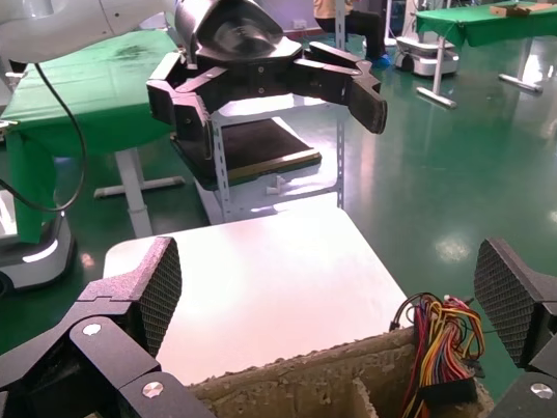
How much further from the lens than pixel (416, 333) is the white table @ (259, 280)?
50 cm.

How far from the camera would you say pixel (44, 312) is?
181 cm.

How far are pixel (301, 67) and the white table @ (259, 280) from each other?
67 cm.

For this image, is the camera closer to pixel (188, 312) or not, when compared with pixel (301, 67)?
No.

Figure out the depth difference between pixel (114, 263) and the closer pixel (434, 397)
62 cm.

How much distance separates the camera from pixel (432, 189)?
255 cm.

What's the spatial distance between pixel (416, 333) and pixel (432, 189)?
226 cm.

